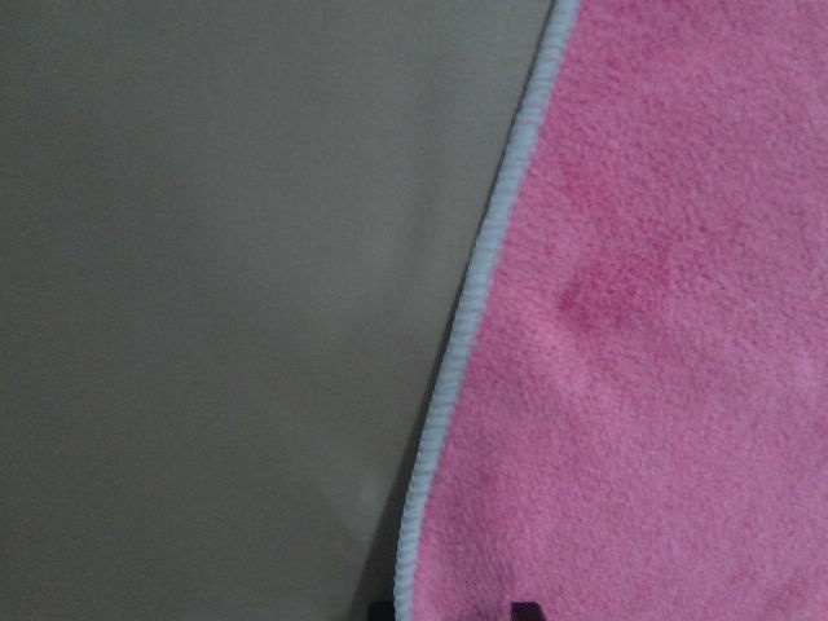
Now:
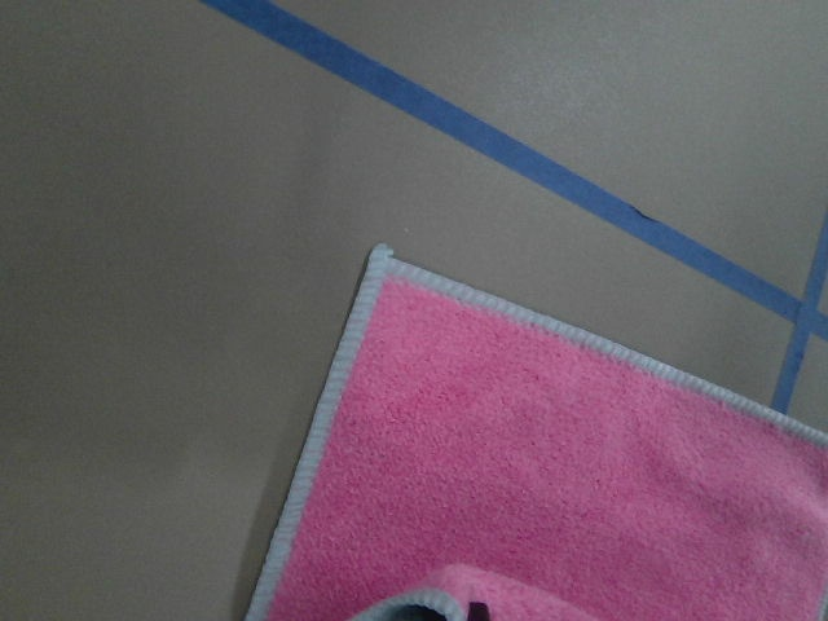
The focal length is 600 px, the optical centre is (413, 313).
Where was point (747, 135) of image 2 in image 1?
out of view
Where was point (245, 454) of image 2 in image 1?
[479, 26]
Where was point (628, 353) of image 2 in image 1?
out of view
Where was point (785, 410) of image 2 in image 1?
out of view
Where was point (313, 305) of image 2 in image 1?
out of view
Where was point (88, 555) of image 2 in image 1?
[301, 133]
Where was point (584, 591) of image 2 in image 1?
out of view
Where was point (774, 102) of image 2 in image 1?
out of view
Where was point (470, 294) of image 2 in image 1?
out of view
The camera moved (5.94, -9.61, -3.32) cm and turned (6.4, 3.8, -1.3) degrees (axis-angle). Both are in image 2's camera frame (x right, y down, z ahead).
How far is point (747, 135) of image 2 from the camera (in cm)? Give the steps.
In image 1: out of view, so can't triangulate
Estimated depth ≈ 24.8 cm
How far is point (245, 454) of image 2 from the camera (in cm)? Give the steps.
In image 1: (479, 26)
Lens distortion: small
Corrected for the turn = (479, 26) rotated by (-6.4, -3.8, 1.3) degrees = (442, 107)
Parallax in y = 107 - 454 = -347 px
Pixels from centre = 107 - 313 = -206 px
Depth = (focal length · move down - pixels from centre · move ahead) / parallax = (600 · (-9.61) - (-206) · (-3.32)) / (-347) = (-5766 - 683.92) / (-347) = -6449.92 / (-347) = 18.6 cm
